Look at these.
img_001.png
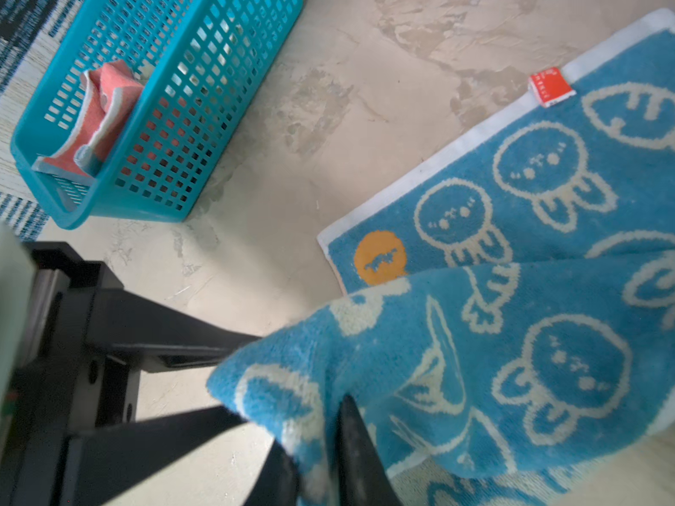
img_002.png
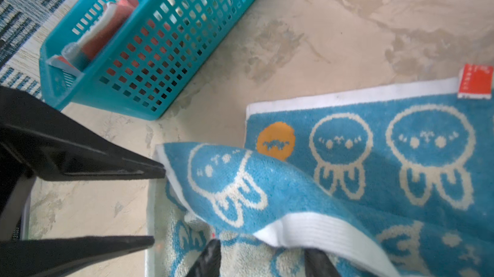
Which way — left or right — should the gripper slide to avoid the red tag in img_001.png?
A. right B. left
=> B
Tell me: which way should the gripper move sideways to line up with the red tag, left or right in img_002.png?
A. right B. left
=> A
